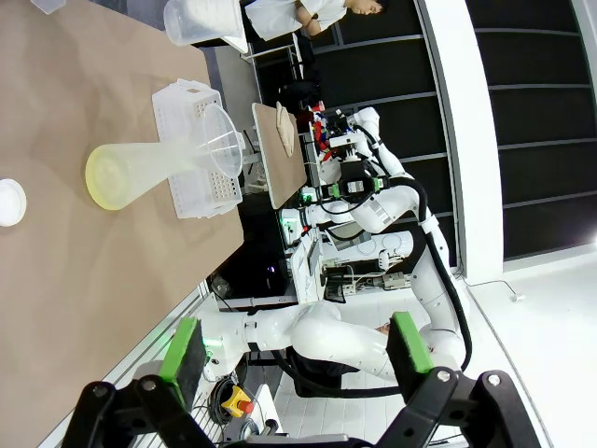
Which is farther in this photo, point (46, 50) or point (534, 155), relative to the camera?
point (534, 155)

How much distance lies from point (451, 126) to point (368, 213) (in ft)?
13.922

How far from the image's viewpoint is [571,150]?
156.00 inches

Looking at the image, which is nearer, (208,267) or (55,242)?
(55,242)

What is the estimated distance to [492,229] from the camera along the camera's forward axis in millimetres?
4495

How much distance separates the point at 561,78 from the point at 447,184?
2.659 meters

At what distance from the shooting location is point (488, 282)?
4551 millimetres

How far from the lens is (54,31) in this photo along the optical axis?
34.2cm

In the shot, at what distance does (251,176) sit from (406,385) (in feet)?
10.546

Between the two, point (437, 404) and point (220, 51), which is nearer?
point (437, 404)

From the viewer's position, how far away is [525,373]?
2.643 meters

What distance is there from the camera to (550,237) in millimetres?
4415

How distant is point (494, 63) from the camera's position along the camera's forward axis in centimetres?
388.0

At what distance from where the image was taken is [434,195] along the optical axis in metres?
4.802

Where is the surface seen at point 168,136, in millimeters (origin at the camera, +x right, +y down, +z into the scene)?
(-262, -188, 632)

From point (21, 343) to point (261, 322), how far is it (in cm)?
62.0

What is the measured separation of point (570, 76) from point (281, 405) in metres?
6.107

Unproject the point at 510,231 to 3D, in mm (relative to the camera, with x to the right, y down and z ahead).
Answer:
(3318, 34, 4546)

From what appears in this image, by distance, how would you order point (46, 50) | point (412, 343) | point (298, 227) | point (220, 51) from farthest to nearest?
point (220, 51) > point (298, 227) > point (46, 50) > point (412, 343)

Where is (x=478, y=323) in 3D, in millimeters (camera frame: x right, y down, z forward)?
(2245, 1161, 3663)

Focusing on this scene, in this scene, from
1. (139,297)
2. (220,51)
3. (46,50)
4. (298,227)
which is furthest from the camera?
(220,51)

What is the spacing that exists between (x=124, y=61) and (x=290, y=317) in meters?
0.704

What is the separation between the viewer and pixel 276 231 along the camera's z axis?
2.006 meters
